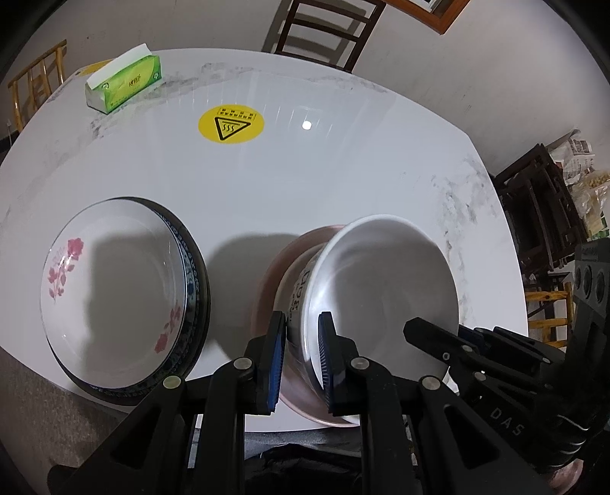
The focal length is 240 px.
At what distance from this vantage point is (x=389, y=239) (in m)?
0.140

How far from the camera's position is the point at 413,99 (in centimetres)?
100.4

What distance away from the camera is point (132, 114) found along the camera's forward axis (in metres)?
0.247

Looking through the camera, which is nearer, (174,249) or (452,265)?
(174,249)

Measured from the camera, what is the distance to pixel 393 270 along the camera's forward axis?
15.5 centimetres

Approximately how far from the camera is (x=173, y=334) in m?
0.156

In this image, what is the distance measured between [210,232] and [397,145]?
367 mm

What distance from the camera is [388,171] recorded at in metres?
0.342

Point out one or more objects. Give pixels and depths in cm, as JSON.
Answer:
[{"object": "white bowl", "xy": [385, 289], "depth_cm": 16.3}]

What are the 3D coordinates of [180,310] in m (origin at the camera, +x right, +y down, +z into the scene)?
(-0.098, 0.041, 0.163)

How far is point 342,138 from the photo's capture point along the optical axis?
0.338 metres

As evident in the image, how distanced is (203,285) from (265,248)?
3.08 inches

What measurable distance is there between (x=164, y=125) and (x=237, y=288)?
26.5 centimetres

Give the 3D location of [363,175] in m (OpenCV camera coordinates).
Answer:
(0.087, -0.121, 0.320)

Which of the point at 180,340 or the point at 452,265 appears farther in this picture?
the point at 452,265

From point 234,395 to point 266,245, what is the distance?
7.41 inches

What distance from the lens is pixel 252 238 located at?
0.238 m

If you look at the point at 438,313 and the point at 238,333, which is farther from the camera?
the point at 238,333
